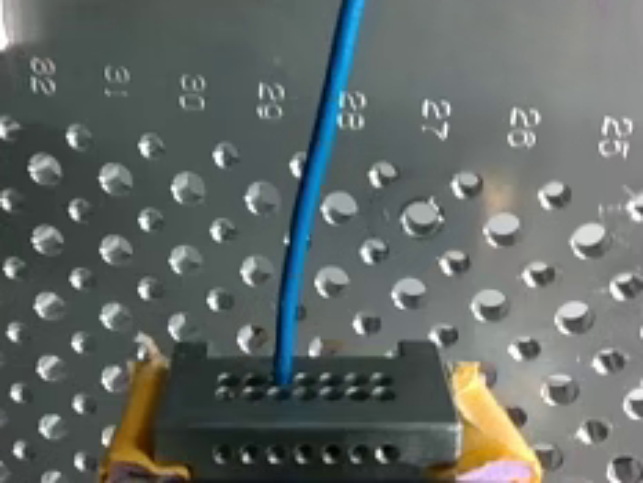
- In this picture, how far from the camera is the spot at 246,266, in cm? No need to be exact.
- It's about 22 cm away.
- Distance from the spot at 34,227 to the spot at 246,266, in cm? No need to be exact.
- The distance is about 6 cm.
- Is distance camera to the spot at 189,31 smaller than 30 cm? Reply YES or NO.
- YES.
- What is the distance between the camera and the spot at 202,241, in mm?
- The depth is 218 mm.
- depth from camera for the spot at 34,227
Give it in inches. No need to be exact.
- Roughly 9 in.
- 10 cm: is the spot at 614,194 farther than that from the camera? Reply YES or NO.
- YES.
